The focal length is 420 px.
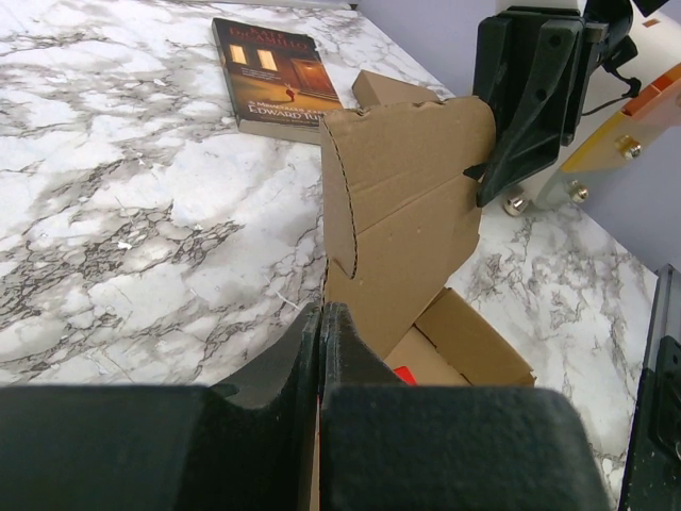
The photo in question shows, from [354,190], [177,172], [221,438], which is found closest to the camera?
[221,438]

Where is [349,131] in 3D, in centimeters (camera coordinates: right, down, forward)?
(0.2, -4.8, 15.5)

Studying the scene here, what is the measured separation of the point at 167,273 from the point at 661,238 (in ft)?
2.49

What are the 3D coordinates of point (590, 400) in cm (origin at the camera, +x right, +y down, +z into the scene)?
(24.1, 13.7, 40.6)

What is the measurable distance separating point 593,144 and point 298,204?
328 mm

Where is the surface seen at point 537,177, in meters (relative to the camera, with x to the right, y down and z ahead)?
(0.237, -0.103, 0.509)

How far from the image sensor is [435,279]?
11.63 inches

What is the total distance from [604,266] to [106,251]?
62.7 centimetres

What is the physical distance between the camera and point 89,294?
25.5cm

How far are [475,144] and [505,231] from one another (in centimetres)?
29.2

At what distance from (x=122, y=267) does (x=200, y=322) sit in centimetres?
6.3

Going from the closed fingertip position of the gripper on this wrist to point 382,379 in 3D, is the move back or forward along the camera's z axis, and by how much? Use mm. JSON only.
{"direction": "back", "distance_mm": 69}

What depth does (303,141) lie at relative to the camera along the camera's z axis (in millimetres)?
447

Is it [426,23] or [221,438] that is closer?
[221,438]

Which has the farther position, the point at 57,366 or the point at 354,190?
the point at 57,366

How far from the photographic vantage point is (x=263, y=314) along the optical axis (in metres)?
0.30

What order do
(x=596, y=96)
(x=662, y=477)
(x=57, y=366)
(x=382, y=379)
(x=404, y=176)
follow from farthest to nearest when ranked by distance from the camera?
(x=596, y=96)
(x=662, y=477)
(x=57, y=366)
(x=404, y=176)
(x=382, y=379)

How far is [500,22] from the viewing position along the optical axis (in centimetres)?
27.9

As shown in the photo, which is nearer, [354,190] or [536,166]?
[354,190]

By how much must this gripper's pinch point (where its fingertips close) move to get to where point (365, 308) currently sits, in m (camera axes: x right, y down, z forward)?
(0.018, 0.005, 0.059)

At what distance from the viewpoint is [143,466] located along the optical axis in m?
0.03

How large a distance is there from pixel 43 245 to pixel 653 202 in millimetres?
808

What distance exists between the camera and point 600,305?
1.730 ft

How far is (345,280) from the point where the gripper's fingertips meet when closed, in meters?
0.04

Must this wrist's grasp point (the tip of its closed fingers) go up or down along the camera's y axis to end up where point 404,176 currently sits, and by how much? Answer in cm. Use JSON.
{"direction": "up", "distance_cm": 5.9}

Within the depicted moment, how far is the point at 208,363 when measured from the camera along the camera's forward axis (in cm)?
26.2

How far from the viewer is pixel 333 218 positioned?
0.568 ft
